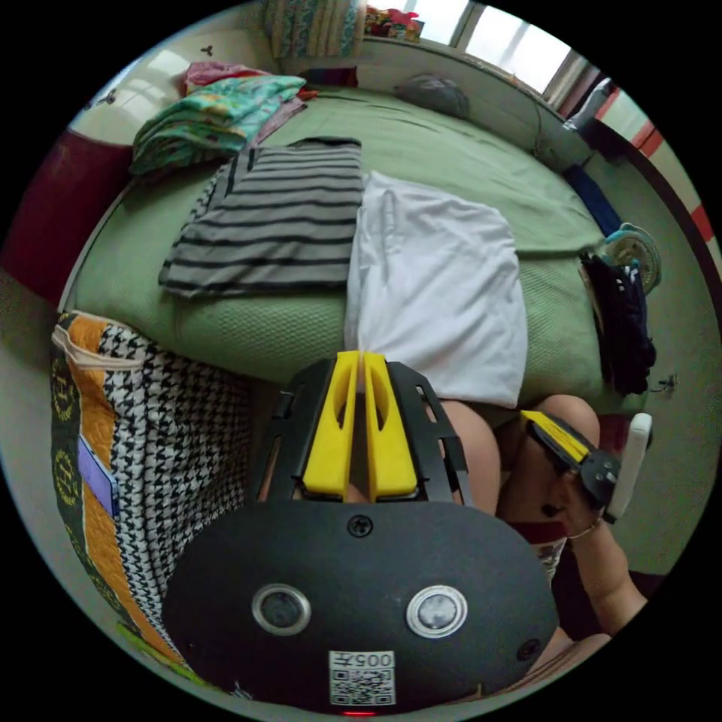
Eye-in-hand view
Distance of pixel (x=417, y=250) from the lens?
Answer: About 311 millimetres
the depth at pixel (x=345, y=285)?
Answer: About 287 millimetres
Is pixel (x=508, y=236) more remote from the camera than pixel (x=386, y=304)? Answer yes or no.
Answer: Yes
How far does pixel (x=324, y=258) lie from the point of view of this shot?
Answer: About 288 millimetres
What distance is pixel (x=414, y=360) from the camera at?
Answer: About 285 millimetres
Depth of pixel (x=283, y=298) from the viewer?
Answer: About 282 millimetres
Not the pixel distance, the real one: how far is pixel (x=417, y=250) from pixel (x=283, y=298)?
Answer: About 224 millimetres
